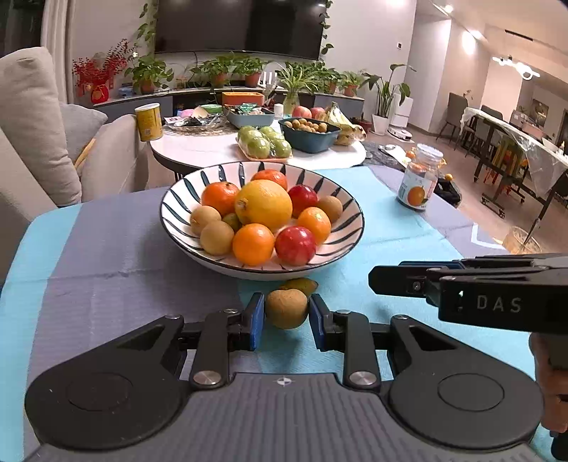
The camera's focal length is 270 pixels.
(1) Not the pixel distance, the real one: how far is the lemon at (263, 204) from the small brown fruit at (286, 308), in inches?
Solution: 3.7 in
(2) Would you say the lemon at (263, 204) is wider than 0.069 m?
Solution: No
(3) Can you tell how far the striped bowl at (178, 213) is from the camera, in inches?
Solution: 8.8 in
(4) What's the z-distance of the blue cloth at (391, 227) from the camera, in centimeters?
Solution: 29.1 cm
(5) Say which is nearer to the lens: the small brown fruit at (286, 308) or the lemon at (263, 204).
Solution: The small brown fruit
